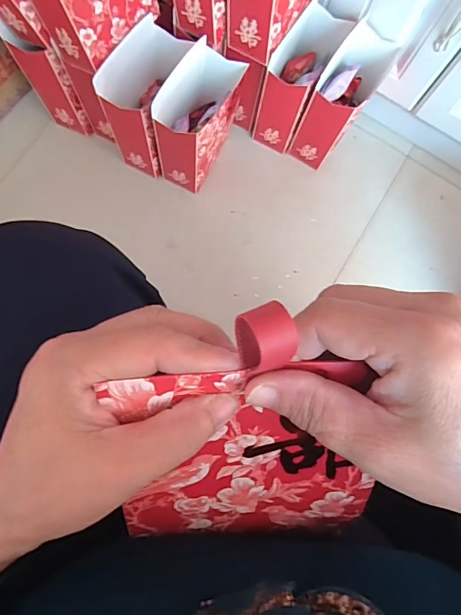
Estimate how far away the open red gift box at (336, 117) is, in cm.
71.3
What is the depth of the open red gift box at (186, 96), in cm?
66.7
